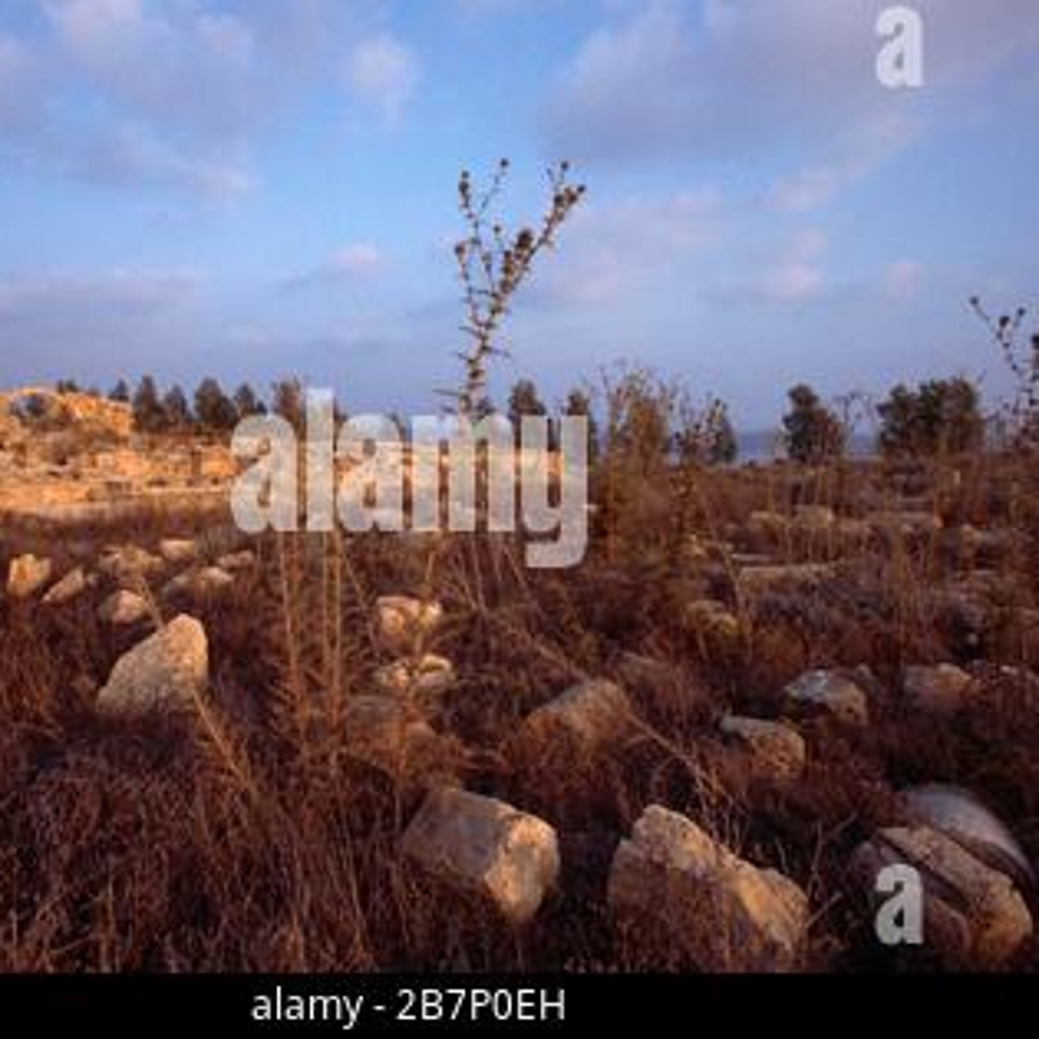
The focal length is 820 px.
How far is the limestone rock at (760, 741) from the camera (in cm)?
357.0
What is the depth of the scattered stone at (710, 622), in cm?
508.2
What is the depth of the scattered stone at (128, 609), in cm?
564.1
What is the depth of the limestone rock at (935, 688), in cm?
409.6
